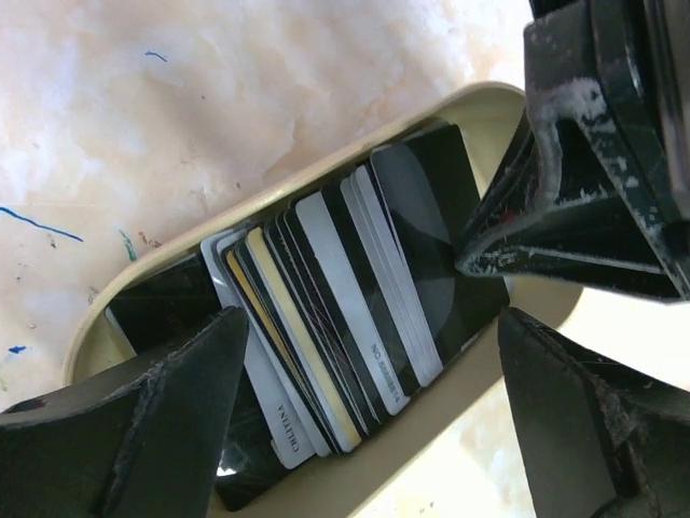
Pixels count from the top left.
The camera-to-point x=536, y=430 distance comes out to 11.3 cm.
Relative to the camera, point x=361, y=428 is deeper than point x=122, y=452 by 9.2 cm.
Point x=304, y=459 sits 16.5 cm from the camera.
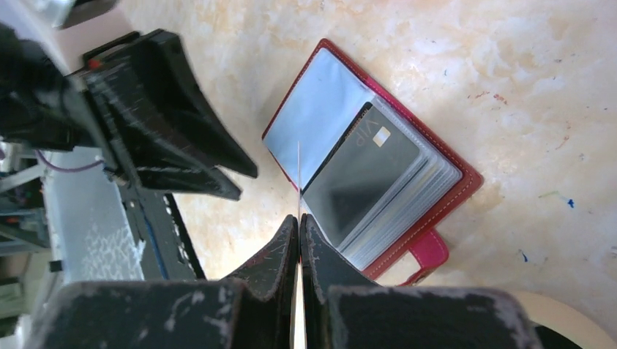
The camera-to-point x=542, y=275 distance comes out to 15.6 cm.
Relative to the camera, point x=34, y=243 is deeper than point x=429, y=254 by 330.1 cm.
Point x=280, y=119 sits 26.6 cm from the camera.
